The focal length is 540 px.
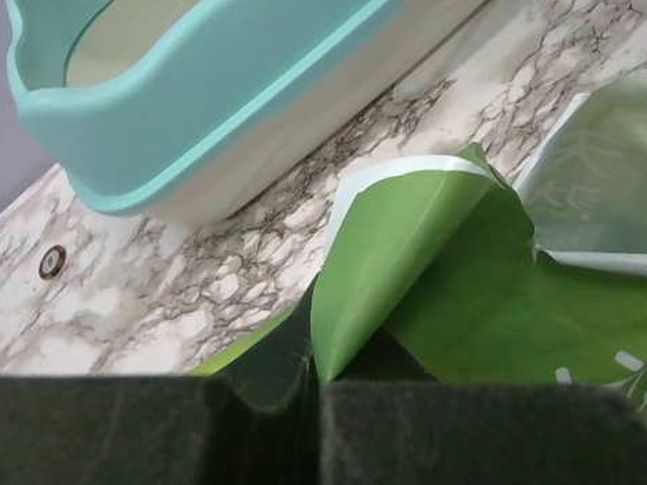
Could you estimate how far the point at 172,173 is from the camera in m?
0.405

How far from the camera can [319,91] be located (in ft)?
1.327

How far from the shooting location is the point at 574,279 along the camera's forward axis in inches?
5.10

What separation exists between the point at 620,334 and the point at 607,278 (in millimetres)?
14

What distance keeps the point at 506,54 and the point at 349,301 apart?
0.386 m

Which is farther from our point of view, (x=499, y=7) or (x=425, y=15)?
(x=499, y=7)

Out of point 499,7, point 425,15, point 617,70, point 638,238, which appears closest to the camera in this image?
point 638,238

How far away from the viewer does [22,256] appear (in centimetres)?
66.1

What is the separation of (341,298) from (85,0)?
606 mm

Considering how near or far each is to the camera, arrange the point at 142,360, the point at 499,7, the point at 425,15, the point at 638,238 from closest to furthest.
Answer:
the point at 638,238 < the point at 425,15 < the point at 499,7 < the point at 142,360

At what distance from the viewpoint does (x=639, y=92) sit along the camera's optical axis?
14.6 centimetres

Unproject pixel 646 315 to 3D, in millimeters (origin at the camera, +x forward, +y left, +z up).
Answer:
(129, -81, -18)

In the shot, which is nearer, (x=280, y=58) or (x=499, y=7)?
(x=280, y=58)

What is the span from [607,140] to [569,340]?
0.063 metres

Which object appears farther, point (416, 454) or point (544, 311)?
point (544, 311)

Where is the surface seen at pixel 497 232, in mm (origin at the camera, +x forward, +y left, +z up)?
(119, -39, 2)

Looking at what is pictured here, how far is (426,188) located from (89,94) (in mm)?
341

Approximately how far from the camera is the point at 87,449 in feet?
0.109

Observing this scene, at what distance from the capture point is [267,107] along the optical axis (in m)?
0.388

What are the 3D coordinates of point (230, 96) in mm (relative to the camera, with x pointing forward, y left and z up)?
(388, 67, 105)

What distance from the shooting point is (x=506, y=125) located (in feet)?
1.270

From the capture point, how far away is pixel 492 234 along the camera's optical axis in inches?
4.67

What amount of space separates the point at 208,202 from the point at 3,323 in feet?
1.095
